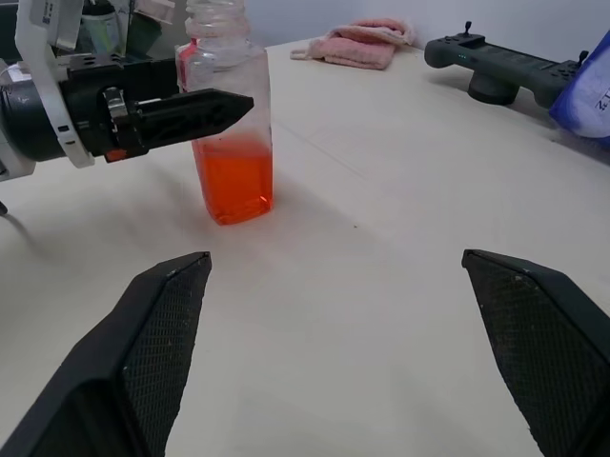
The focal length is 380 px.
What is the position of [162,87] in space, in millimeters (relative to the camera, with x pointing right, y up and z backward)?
(-98, 101, -267)

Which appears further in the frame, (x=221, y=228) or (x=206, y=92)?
(x=221, y=228)

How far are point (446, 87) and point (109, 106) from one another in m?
0.487

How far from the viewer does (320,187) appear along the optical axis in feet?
1.144

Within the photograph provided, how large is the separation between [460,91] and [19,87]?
52.0cm

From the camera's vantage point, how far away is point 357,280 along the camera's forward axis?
0.263m

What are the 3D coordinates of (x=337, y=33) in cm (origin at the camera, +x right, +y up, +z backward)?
(6.7, 34.8, -66.9)

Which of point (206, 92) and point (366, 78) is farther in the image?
point (366, 78)

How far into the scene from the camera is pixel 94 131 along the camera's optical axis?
0.214 metres

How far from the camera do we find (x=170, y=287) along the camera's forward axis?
7.7cm

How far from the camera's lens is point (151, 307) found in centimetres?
6.9

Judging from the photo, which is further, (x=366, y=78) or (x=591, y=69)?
(x=366, y=78)

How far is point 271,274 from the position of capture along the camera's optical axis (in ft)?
0.875

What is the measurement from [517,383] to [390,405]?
133 mm

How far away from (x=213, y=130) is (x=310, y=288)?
12.2 centimetres

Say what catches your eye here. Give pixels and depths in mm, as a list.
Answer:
- drink [234,181]: 288 mm

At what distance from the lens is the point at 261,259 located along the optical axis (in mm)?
278

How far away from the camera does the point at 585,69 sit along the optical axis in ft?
1.242
